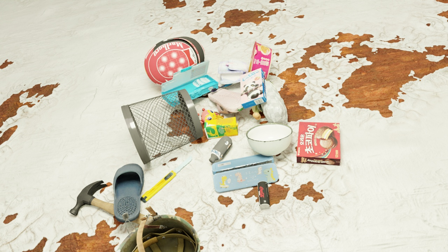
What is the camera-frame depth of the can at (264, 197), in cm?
97.5
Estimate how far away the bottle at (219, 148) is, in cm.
111.8
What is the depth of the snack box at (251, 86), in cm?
116.8
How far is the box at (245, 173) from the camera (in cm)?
104.2
